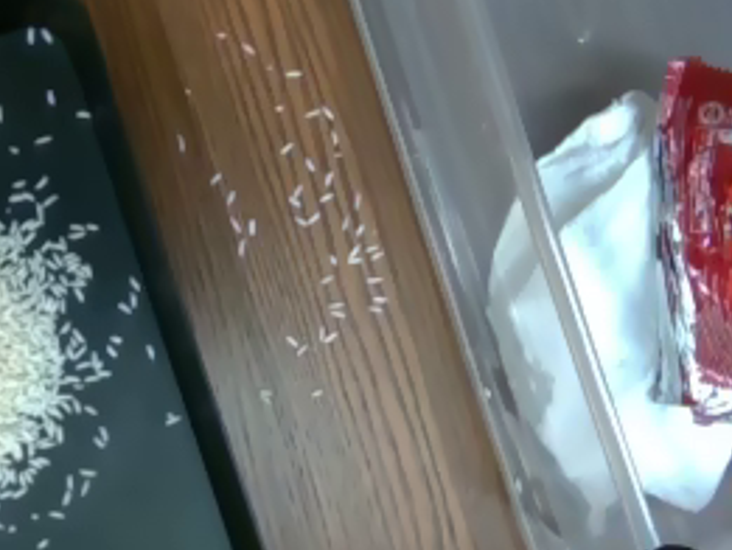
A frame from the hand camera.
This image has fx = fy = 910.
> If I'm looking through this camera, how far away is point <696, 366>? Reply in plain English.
Somewhere near 0.361 m.
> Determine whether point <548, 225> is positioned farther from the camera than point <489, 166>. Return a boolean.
false
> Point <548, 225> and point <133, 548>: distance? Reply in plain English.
Somewhere around 0.205 m.
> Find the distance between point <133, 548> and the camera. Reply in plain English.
Roughly 0.360 m.
